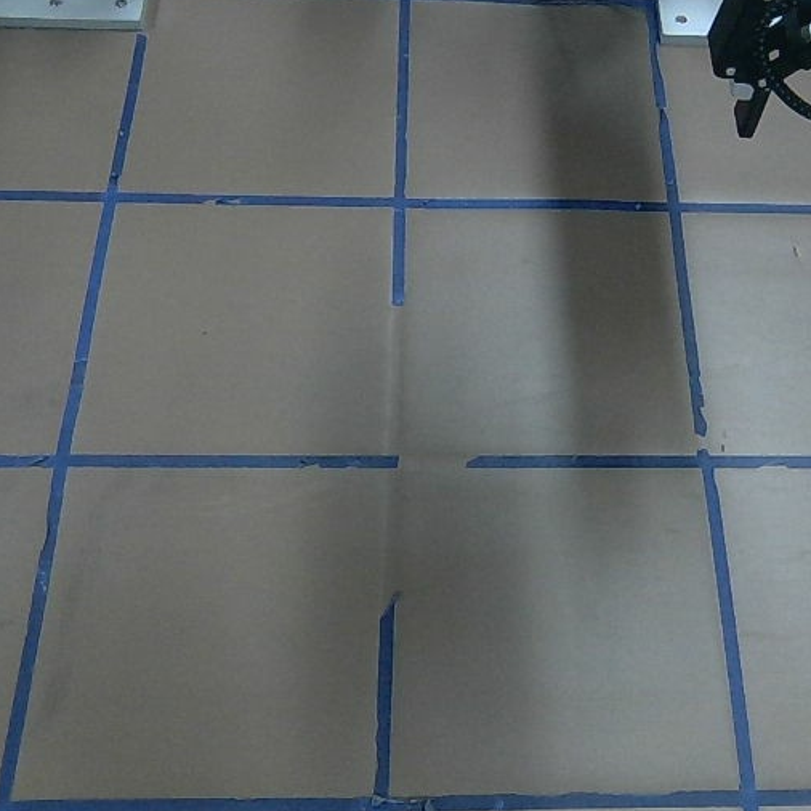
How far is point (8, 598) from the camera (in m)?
0.79
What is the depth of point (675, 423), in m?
0.88
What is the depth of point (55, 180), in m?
0.96
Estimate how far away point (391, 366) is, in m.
0.89
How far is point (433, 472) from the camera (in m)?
0.84
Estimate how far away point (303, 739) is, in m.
0.75
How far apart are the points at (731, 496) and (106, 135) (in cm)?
61.9
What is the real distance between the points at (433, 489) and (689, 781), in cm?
26.7
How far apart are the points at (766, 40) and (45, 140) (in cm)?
67.9
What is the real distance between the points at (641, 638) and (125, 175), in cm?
57.8
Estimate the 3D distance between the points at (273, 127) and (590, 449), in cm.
40.7
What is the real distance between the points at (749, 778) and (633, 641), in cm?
11.5
